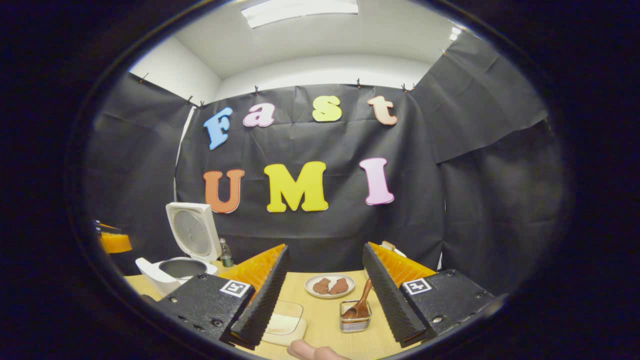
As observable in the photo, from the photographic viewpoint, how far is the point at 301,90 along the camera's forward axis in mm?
1041

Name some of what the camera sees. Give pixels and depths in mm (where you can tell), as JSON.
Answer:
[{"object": "small bottle", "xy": [226, 254], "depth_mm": 580}, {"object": "wire chopstick holder", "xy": [355, 322]}]

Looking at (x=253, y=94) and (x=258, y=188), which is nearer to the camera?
(x=258, y=188)

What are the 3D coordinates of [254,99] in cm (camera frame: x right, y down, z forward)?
(-53.7, -75.1, 103.0)

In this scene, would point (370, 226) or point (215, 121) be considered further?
point (215, 121)

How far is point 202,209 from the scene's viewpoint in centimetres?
39.3

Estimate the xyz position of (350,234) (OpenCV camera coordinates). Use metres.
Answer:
(0.163, 0.328, 0.851)

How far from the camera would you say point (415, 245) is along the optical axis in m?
0.80

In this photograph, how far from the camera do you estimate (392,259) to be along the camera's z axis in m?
0.11

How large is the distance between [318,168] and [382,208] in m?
0.46

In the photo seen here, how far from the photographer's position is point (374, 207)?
87.0 centimetres

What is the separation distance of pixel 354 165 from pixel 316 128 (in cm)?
36.0

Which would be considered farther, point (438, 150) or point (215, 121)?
point (215, 121)

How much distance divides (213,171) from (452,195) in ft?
5.06

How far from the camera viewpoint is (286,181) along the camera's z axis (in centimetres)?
91.2

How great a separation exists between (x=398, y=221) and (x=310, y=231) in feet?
1.72

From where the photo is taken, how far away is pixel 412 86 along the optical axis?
3.464 feet

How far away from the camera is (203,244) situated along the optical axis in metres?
0.40
